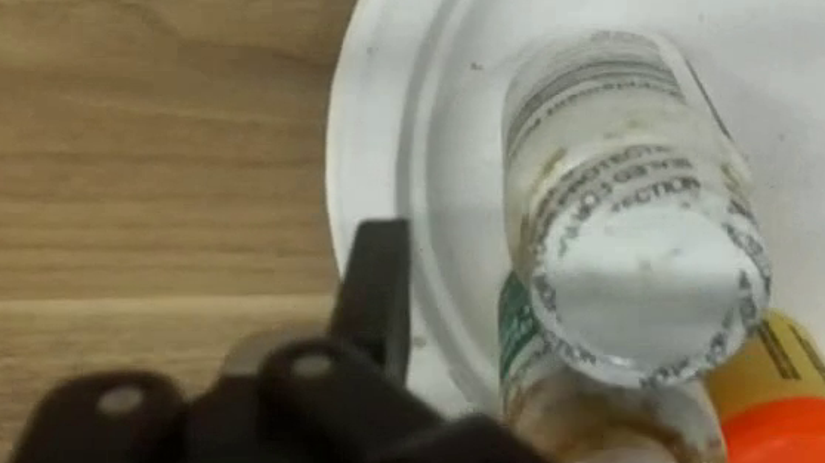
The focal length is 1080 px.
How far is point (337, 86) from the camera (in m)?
0.233
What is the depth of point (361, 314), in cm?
12.9
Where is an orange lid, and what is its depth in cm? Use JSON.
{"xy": [816, 451], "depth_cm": 22.3}
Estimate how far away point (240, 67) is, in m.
0.251
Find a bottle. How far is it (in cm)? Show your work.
Position in the image: (633, 234)
Edge pixels: (507, 238), (747, 181)
Span in the image = sqrt((747 - 507)^2 + (238 - 181)^2) = 247 px
True span ≈ 4.1 cm
Depth = focal length * true span / span in the image = 1080 * 4.1 / 247 = 17.9 cm
